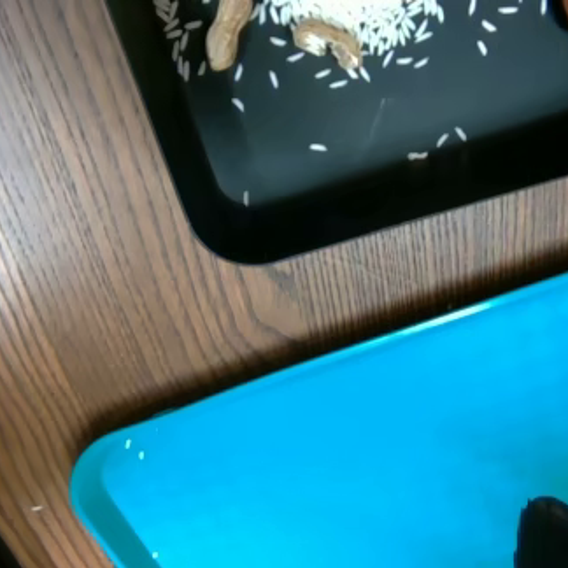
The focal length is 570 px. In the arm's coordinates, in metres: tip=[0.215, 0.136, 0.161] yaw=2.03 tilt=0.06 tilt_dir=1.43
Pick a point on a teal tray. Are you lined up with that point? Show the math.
Teal tray: at (304, 505)
Going straight down, the gripper lands at: (230, 216)
Gap right in the image ~ 0.042 m
Gap up in the image ~ -0.176 m
Image right, in the arm's axes = (cos(yaw), sin(yaw)) = (cos(2.03), sin(2.03)) = (-0.443, 0.896)
Image up, in the arm's axes = (-sin(yaw), cos(yaw)) = (-0.896, -0.443)
Move = gap right * image right + gap up * image up = 0.042 * (-0.443, 0.896) + (-0.176) * (-0.896, -0.443) = (0.139, 0.116) m
New position = tip + move = (0.215, 0.136) + (0.139, 0.116) = (0.354, 0.252) m
Distance to move = sqrt(0.139**2 + 0.116**2) = 0.181 m
Lined up (within 0.02 m)? 0.181 >= 0.02, so no
